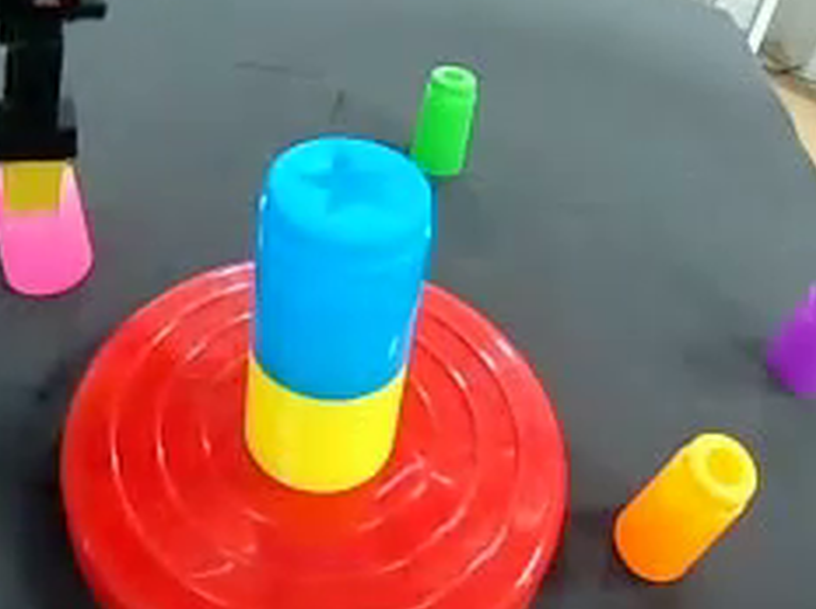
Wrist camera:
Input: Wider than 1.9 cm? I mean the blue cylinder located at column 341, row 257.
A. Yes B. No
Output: A. Yes
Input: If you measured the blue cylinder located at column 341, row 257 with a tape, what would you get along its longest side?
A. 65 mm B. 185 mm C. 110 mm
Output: A. 65 mm
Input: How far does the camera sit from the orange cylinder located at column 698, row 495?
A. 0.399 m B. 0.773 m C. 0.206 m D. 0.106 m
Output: C. 0.206 m
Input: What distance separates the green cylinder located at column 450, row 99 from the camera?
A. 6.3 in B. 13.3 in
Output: B. 13.3 in
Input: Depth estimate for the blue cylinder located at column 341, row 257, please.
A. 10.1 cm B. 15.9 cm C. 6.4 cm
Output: B. 15.9 cm
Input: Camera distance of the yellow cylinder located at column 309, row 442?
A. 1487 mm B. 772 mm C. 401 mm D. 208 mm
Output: D. 208 mm
